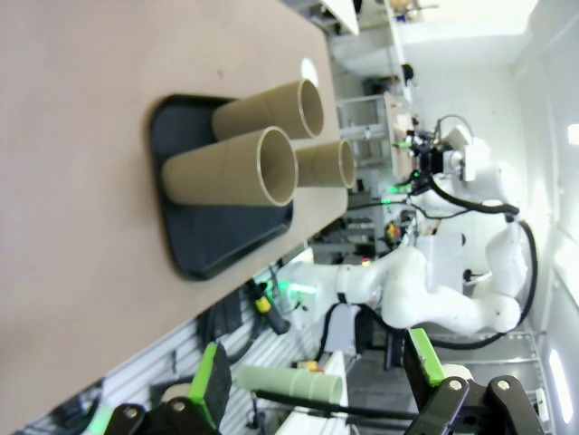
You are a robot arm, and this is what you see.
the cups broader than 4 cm yes
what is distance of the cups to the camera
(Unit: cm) 32.7 cm
